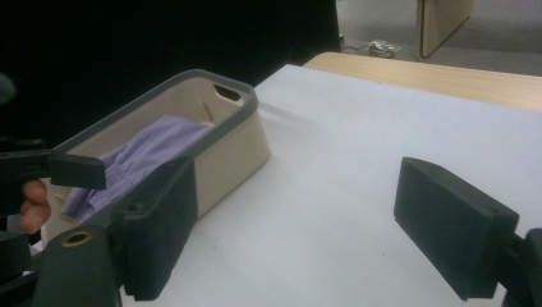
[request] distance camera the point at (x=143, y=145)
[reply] ~0.392 m
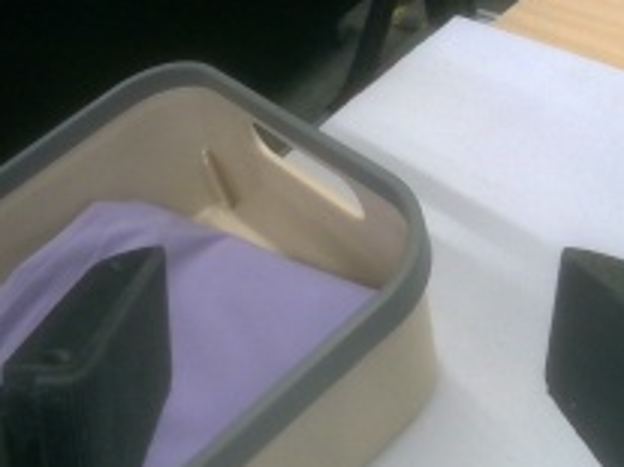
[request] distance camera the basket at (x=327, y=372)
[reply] ~0.188 m
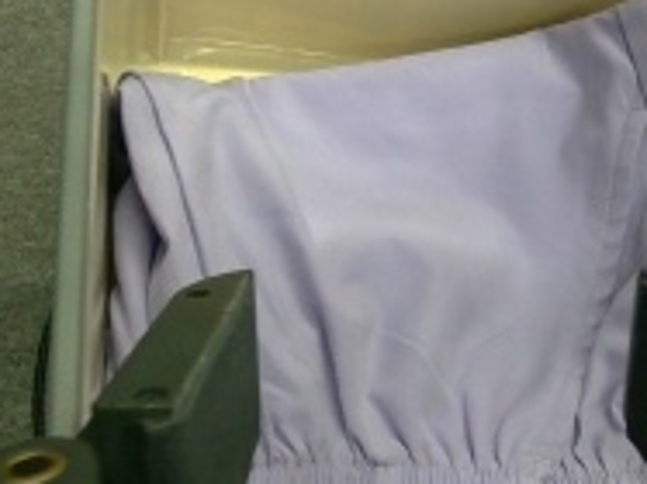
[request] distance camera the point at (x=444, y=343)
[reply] ~0.217 m
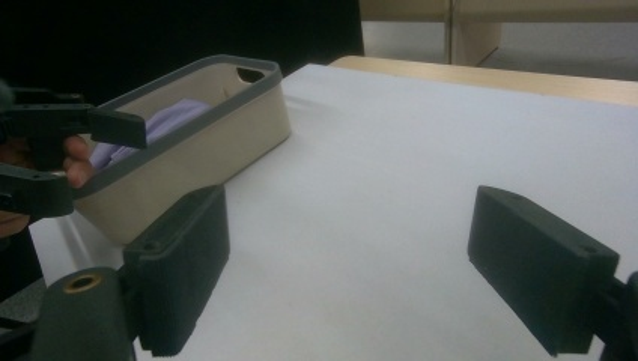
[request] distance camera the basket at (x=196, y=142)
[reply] ~0.337 m
